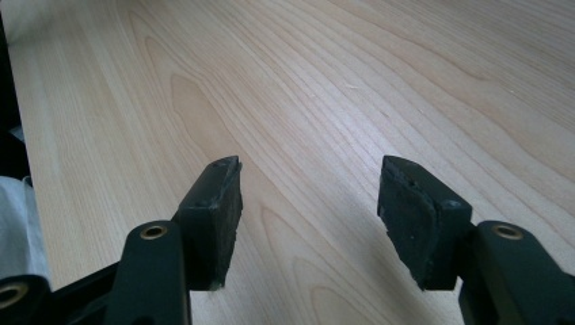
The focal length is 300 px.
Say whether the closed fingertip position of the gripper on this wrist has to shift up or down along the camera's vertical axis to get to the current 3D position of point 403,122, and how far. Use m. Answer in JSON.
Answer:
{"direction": "up", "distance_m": 0.027}

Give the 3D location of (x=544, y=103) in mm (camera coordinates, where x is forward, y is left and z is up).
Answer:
(136, -119, 27)

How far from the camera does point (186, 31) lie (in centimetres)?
23.1

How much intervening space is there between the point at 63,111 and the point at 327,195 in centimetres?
22.5

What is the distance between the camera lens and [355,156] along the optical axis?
0.150m

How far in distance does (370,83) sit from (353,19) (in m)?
0.053

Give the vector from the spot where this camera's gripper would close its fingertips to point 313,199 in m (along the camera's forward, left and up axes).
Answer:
(0.035, -0.005, -0.012)

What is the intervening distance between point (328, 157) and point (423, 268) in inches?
3.40

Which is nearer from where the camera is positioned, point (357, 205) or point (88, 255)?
point (357, 205)

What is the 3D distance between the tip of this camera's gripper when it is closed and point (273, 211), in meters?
0.045

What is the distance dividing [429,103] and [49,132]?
27.0cm

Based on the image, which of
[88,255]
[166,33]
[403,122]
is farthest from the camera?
[166,33]

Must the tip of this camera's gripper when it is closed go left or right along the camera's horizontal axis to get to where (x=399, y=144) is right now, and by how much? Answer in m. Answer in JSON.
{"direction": "right", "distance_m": 0.047}

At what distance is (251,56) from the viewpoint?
200 millimetres

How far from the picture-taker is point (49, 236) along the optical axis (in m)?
0.186

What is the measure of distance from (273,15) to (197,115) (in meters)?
0.091

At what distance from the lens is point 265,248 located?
144 millimetres

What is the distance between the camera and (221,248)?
0.236 ft

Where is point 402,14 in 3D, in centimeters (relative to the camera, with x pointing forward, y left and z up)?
(17.9, -7.1, 9.1)

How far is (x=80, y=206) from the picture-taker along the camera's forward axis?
0.618ft

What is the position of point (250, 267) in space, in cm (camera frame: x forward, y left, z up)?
(14.2, 1.8, -5.1)

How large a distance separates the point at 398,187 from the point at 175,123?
0.510 feet

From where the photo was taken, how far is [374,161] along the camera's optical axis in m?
0.146

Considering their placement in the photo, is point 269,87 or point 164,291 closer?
point 164,291

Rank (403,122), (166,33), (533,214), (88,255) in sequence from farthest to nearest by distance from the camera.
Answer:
1. (166,33)
2. (88,255)
3. (403,122)
4. (533,214)

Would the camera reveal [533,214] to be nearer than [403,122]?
Yes

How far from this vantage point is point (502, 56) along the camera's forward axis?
0.151m
